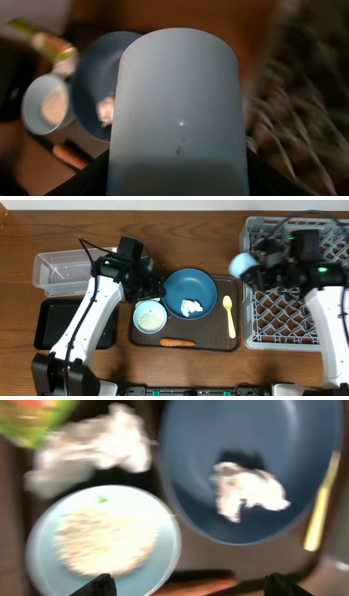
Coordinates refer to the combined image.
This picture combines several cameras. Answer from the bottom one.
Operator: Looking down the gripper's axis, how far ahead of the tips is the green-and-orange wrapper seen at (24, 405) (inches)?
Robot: 4.4 in
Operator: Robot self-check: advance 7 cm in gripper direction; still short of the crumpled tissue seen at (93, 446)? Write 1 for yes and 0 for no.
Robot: 1
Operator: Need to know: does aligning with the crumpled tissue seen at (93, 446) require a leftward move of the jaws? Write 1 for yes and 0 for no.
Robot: 1
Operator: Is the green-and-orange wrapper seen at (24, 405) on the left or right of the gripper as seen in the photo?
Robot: Left
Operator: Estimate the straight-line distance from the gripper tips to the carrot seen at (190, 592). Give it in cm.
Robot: 19.1 cm
